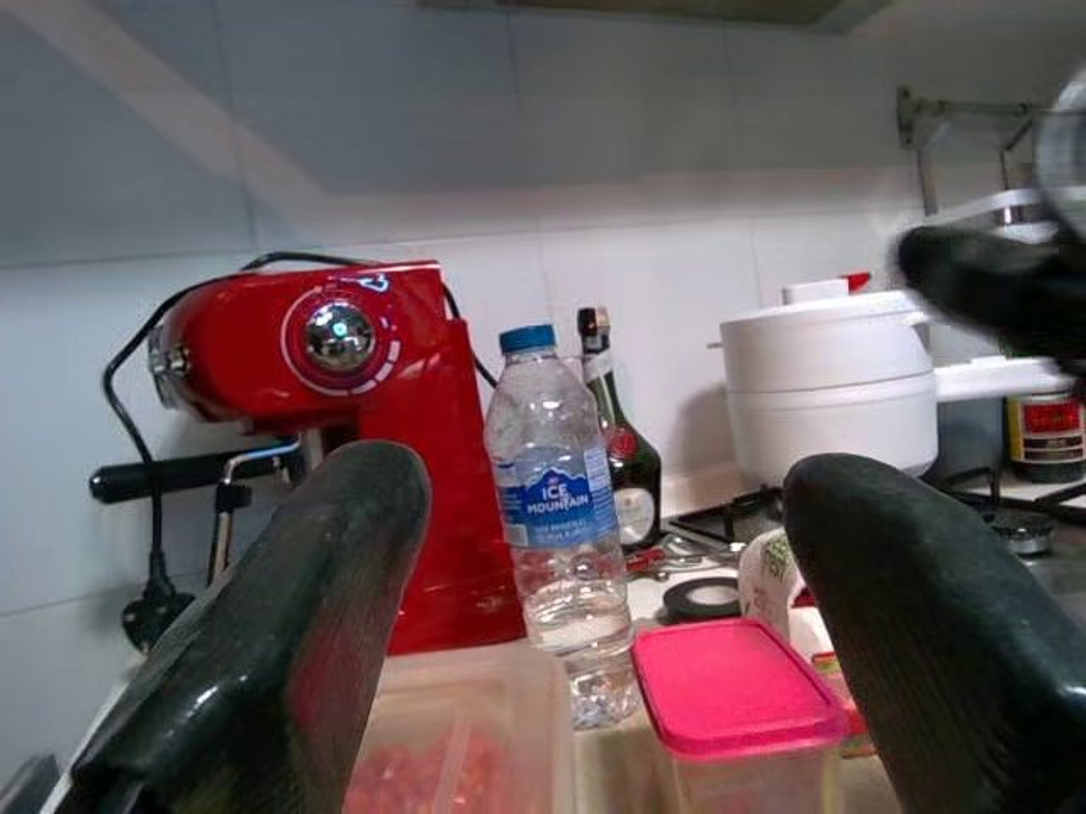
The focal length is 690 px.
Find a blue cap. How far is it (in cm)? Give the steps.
Pixel: (528, 340)
Endpoints: (499, 342), (554, 334)
Apparent size = √((554 - 499)² + (342 - 334)²) = 56 px
True size ≈ 3.0 cm
Depth = focal length × true size / apparent size = 690 × 3.0 / 56 = 37.0 cm
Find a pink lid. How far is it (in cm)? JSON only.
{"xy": [738, 692], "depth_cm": 25.2}
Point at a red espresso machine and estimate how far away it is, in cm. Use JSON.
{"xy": [423, 399], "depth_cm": 48.0}
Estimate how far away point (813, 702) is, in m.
0.240
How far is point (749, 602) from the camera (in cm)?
34.4
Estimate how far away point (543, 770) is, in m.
0.244
